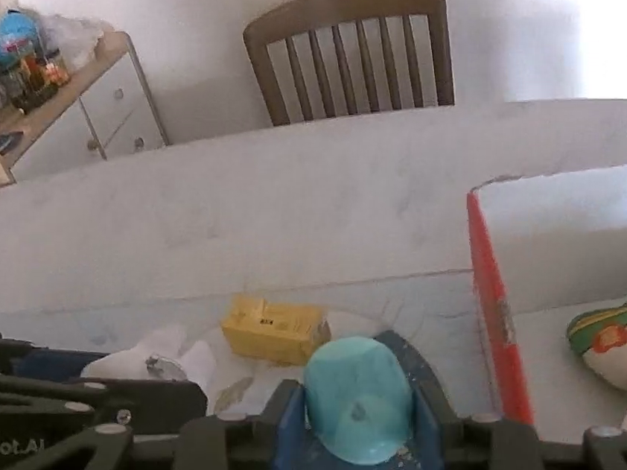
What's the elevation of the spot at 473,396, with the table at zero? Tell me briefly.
Relative to the table, the height of the spot at 473,396 is 0.0 inches.
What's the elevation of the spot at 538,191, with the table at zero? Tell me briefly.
Relative to the table, the height of the spot at 538,191 is 4.0 inches.
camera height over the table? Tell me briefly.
The lens's height over the table is 11.7 inches.
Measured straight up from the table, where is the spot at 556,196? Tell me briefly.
Relative to the table, the height of the spot at 556,196 is 3.8 inches.
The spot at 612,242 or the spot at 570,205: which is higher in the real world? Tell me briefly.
Of the spot at 612,242 and the spot at 570,205, the spot at 570,205 is higher.
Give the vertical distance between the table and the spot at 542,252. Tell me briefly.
Relative to the table, the height of the spot at 542,252 is 2.2 inches.
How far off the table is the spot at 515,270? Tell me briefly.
Measured up from the table, the spot at 515,270 is at 1.7 inches.
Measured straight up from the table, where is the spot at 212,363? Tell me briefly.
The spot at 212,363 is 0.0 inches above the table.
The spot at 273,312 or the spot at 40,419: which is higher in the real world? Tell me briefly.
Of the spot at 273,312 and the spot at 40,419, the spot at 40,419 is higher.
